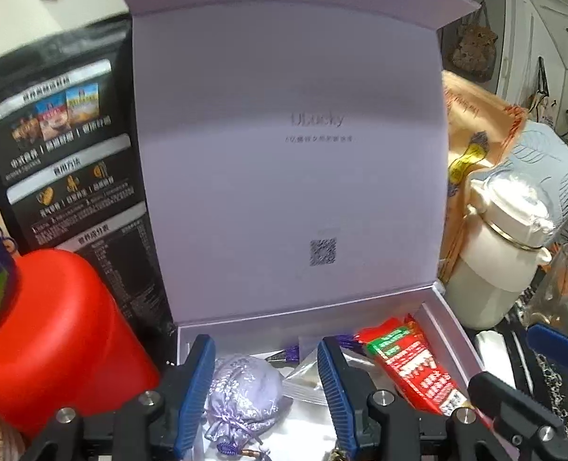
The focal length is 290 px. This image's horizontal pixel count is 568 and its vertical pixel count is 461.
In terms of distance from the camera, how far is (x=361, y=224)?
7.88 inches

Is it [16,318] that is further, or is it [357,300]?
[357,300]

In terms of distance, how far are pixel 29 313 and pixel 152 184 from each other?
104mm

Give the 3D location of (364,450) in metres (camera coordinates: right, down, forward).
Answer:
(0.022, 0.056, 0.057)

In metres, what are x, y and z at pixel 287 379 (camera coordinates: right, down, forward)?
(0.003, 0.098, 0.173)

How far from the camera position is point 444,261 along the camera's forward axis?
242 mm

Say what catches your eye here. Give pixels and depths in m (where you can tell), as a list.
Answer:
- lilac silk pouch (248,391): 0.177 m
- pale lilac gift box (448,330): 0.210 m
- red snack packet (415,367): 0.172 m
- clear plastic bag (304,379)
- red jar (53,335): 0.082 m

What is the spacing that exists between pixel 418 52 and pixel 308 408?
29.0 cm

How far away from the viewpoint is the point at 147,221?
18.4cm

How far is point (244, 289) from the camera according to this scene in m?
0.196

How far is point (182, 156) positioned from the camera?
16.4cm

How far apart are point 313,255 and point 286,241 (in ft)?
0.074

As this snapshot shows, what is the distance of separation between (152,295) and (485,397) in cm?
22.9

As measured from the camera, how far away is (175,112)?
155mm

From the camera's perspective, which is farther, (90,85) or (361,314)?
(361,314)

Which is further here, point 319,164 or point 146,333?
point 146,333

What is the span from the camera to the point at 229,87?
15.8 centimetres

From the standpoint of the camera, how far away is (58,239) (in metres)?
0.140
